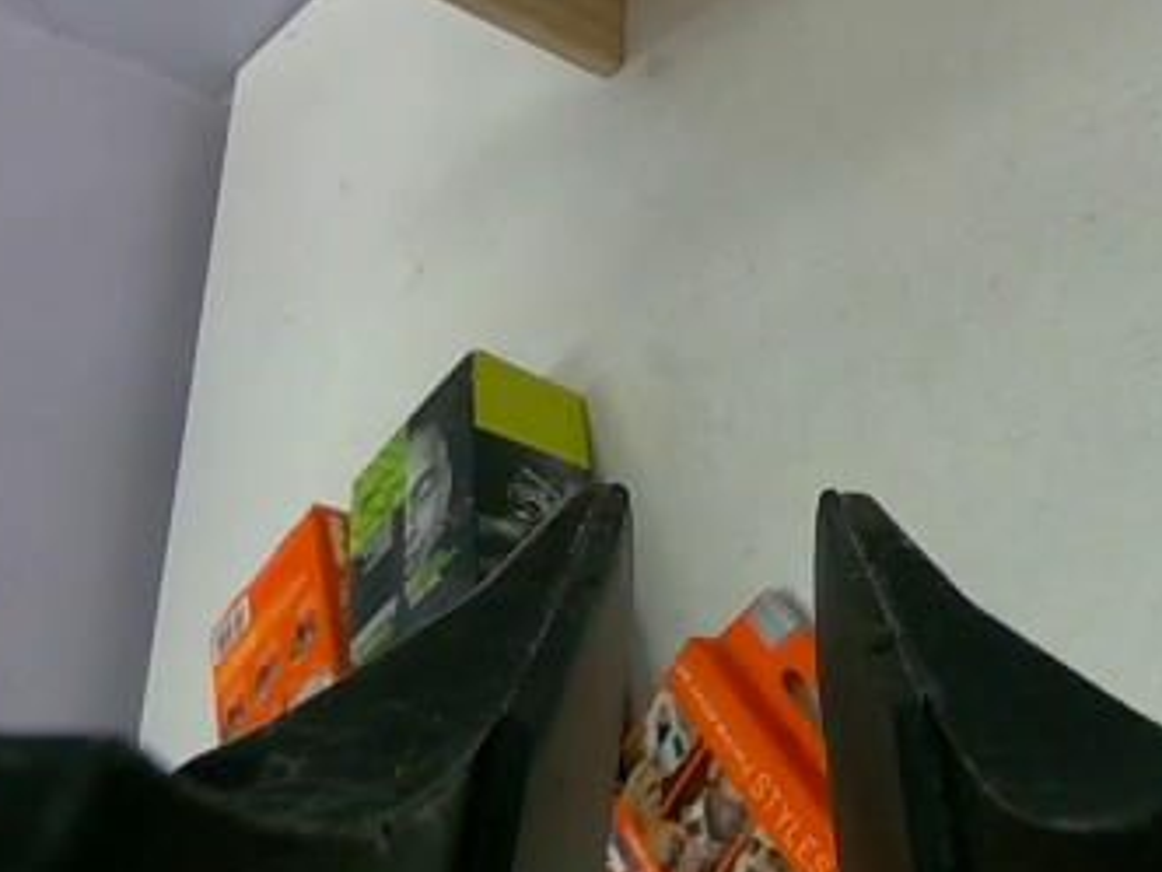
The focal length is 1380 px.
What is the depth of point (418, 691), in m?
0.09
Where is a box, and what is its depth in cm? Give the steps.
Pixel: (488, 460)
Edges: (352, 580), (561, 389)
Size in the image = sqrt((561 - 352)^2 + (580 - 389)^2) = 283 px
True size: about 11.3 cm
Depth = focal length * true size / size in the image = 1380 * 11.3 / 283 = 55.1 cm
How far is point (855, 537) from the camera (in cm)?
12.3
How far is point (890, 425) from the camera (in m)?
0.45
